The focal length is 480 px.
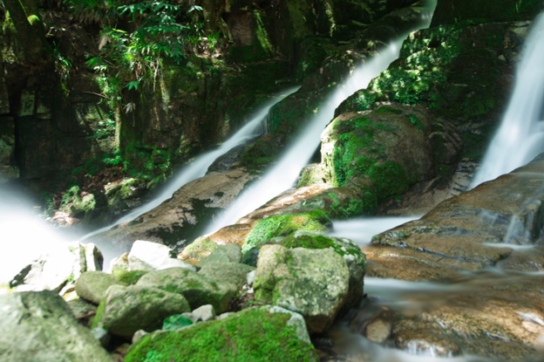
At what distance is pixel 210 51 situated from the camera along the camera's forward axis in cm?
1219

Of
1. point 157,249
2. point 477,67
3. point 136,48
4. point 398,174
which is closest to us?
point 157,249

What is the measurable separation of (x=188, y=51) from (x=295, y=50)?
2886mm

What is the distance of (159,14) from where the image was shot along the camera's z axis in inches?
436

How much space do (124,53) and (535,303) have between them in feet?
32.9

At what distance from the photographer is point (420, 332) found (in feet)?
9.76

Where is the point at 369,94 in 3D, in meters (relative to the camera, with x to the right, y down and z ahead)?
(1.83, -1.62, 8.75)

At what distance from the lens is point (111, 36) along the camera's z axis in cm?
1123

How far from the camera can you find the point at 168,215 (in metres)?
8.46

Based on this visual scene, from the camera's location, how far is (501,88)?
8.08 metres

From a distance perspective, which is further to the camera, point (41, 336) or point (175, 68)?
point (175, 68)

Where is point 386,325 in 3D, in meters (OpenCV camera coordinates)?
(0.77, 0.96, 3.15)

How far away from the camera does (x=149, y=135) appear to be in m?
11.5

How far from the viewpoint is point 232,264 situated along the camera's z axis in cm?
398

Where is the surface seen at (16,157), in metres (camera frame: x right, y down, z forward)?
(-5.93, -0.58, 12.12)

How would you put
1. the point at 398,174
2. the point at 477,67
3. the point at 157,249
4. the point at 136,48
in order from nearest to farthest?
1. the point at 157,249
2. the point at 398,174
3. the point at 477,67
4. the point at 136,48

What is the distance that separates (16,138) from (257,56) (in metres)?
6.06

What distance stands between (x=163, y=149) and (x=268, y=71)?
3459 mm

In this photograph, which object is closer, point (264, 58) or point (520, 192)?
point (520, 192)

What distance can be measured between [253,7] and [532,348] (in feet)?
39.1

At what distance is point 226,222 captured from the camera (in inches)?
327

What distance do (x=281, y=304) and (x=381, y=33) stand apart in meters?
10.1
